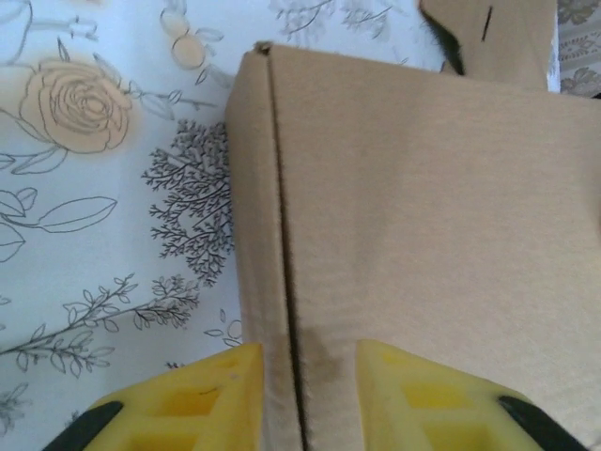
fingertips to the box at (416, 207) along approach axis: 4.2 centimetres
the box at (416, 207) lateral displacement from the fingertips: right 3.5 centimetres
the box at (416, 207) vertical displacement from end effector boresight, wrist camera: up 2.5 centimetres
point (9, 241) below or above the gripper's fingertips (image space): above
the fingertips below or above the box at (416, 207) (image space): below
